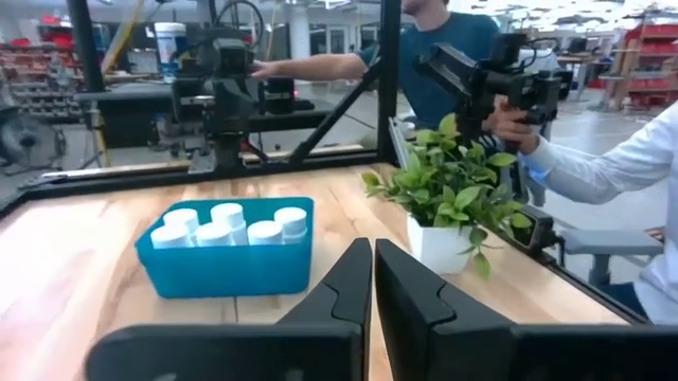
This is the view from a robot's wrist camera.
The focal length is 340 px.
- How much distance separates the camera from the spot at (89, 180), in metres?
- 0.55 metres
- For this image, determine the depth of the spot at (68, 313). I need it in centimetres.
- 30 centimetres
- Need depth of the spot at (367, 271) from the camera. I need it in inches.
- 3 inches
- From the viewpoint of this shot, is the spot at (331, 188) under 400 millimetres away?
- no
